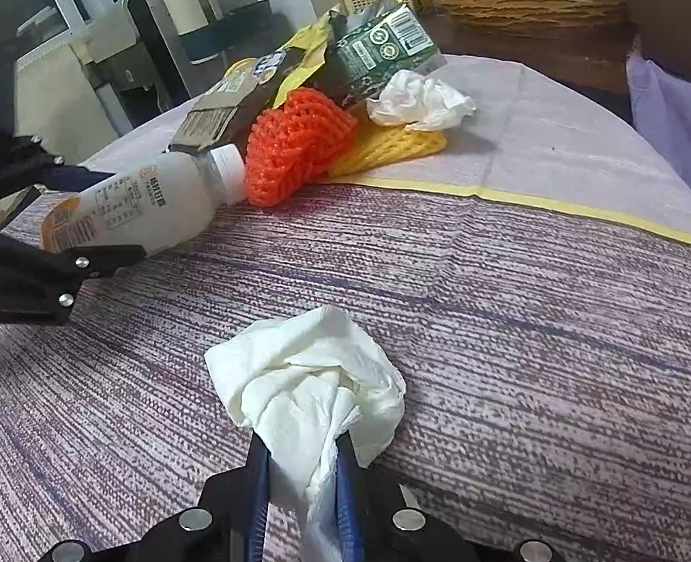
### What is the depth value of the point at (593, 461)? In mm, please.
About 112 mm from the camera.

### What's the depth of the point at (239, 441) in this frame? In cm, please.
It's about 14.8 cm away.

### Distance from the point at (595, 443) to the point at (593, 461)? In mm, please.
Looks like 7 mm.

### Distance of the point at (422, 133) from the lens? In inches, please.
It's 10.4 in away.

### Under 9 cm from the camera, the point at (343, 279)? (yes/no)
No.

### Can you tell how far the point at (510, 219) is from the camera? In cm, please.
It's about 20.8 cm away.

